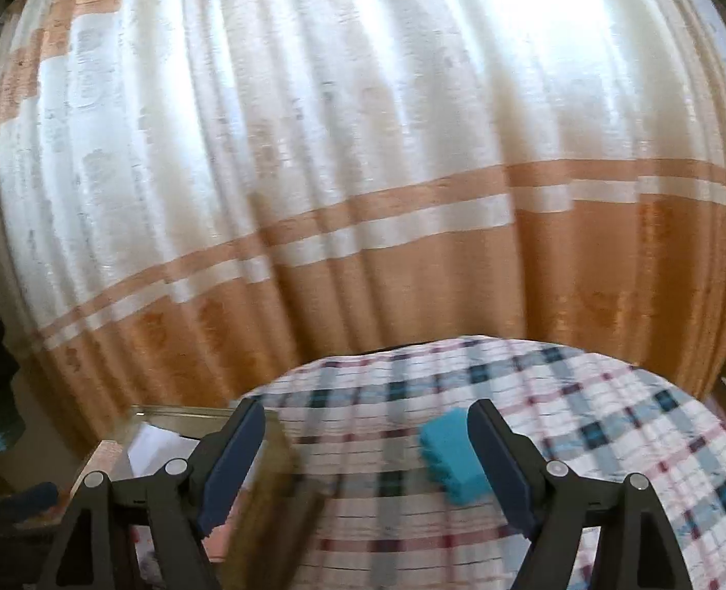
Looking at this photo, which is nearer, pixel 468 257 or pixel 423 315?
pixel 468 257

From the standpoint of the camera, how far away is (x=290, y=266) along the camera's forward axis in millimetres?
425

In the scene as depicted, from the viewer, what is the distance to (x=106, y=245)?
1.438 ft

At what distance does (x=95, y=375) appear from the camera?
61.0 cm

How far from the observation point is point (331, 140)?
0.344 meters

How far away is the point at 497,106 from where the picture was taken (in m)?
0.332

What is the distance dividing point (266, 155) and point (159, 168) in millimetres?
183

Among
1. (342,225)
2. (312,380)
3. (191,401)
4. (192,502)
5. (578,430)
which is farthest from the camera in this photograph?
(191,401)

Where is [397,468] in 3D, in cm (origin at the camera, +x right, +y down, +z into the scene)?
(2.7, 13.4, 21.8)

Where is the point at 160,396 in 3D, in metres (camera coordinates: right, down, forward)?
(-0.418, 0.200, 0.528)

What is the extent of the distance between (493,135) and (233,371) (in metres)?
0.507

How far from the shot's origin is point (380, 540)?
162mm

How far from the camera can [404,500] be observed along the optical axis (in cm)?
18.9

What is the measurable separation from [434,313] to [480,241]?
0.370 ft

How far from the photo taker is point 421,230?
367 millimetres

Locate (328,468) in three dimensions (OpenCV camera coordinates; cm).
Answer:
(-2.9, 14.4, 23.4)

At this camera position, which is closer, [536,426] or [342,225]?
[536,426]

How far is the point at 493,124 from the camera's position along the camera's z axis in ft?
0.933

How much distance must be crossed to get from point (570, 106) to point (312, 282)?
1.541 ft

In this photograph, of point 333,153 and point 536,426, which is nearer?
point 536,426

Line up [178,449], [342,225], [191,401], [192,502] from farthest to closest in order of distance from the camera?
1. [191,401]
2. [342,225]
3. [178,449]
4. [192,502]

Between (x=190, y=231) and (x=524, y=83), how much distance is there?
0.517 m

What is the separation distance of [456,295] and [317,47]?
14.18 inches
